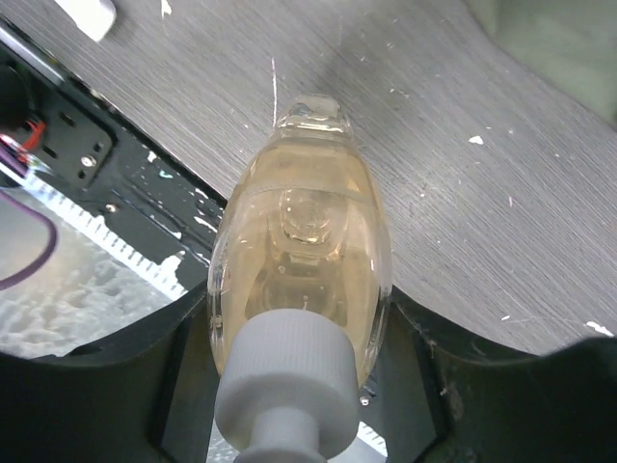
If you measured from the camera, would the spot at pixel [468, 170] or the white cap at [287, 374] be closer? white cap at [287, 374]
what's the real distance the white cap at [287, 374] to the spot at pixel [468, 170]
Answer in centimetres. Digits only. 30.7
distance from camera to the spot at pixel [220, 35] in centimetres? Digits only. 31.0
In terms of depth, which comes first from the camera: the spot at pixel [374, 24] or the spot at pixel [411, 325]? spot at pixel [411, 325]
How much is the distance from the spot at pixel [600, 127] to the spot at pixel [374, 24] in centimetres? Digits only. 19.9
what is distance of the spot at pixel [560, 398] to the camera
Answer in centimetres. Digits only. 4.2
